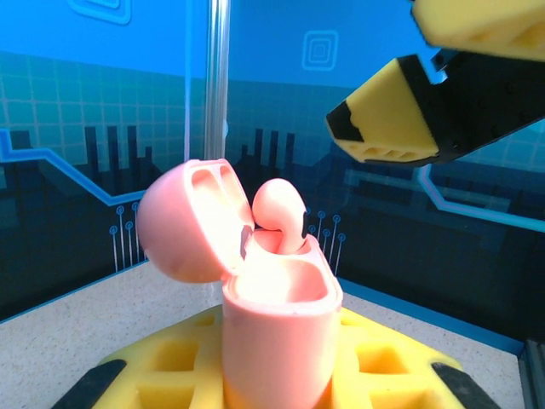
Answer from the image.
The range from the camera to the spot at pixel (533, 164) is 53.1 centimetres.
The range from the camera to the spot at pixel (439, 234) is 62.7 centimetres.
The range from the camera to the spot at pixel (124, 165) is 67.0 centimetres.
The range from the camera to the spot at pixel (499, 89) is 15.7 centimetres.
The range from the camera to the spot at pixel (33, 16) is 48.8 centimetres.
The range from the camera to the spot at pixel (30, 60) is 49.5 centimetres.
